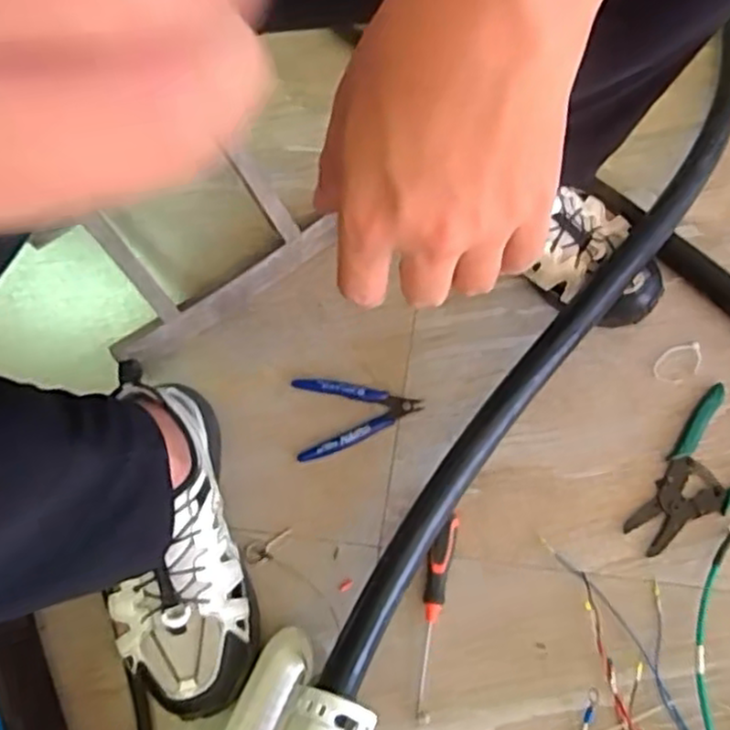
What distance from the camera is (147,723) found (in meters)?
0.61

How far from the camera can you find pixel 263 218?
0.76m

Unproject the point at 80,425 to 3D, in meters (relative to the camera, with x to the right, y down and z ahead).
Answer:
(-0.166, 0.037, 0.454)

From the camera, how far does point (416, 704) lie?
0.59m

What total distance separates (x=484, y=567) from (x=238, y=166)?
436 millimetres

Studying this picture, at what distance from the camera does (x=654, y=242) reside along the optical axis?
25.20 inches

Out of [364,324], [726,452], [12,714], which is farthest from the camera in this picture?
[364,324]

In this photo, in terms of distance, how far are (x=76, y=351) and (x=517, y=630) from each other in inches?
19.49

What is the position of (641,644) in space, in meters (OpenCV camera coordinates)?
(0.234, 0.236, 0.576)

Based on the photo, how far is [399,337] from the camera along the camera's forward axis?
27.68 inches

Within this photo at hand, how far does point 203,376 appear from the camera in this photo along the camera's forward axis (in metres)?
0.72

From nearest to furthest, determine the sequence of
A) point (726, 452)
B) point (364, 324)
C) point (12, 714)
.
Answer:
point (12, 714), point (726, 452), point (364, 324)

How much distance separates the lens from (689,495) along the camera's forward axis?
24.04 inches

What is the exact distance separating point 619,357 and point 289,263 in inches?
13.39

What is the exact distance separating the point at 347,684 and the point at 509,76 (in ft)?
1.51

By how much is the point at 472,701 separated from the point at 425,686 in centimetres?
4.1

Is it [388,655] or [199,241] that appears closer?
[388,655]

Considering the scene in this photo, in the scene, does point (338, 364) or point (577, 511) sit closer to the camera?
point (577, 511)

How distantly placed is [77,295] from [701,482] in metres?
0.63

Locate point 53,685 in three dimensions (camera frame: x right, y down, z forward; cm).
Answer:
(-25.0, 26.2, 62.2)

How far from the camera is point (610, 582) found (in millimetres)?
601

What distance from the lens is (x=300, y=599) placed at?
630 mm

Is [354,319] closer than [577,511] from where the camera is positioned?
No
